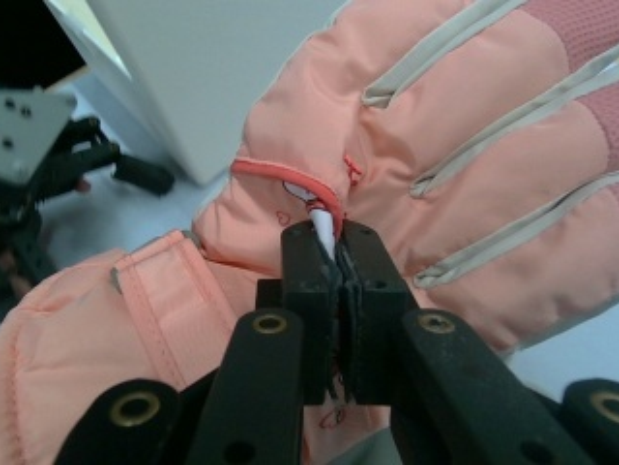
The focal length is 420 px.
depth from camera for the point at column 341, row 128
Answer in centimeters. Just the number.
10.9
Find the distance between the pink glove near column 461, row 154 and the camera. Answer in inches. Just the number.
4.2
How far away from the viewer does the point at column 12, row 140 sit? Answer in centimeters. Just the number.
20.0
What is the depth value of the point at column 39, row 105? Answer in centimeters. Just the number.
21.5
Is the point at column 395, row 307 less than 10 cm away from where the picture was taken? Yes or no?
Yes.
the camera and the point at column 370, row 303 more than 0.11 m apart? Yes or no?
No.
